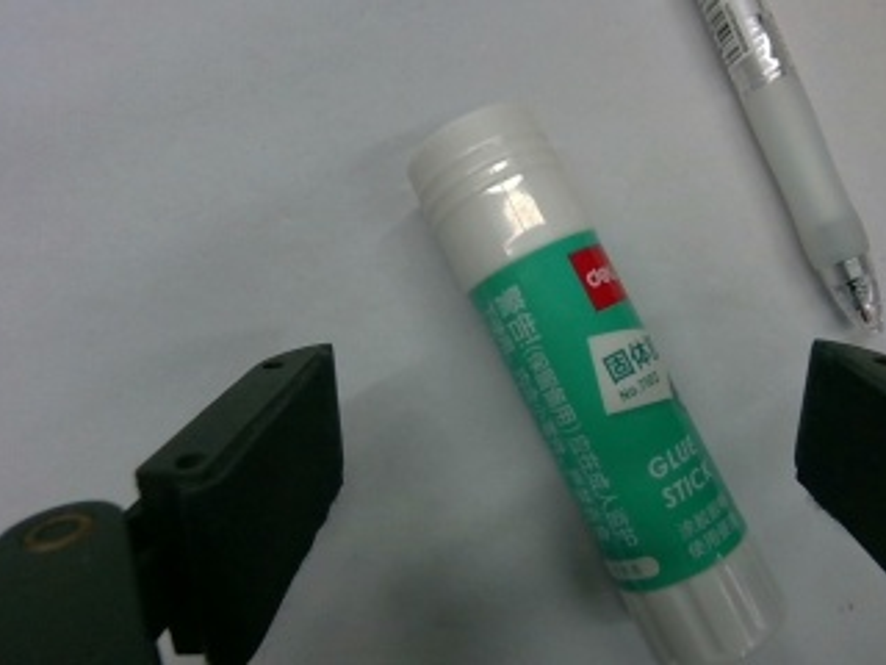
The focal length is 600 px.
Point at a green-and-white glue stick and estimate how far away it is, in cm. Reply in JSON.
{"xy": [588, 380], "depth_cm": 9.3}
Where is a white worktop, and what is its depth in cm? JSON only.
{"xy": [145, 178], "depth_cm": 11.5}
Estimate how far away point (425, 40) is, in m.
0.124
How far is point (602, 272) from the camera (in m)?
0.097
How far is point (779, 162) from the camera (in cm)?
12.1
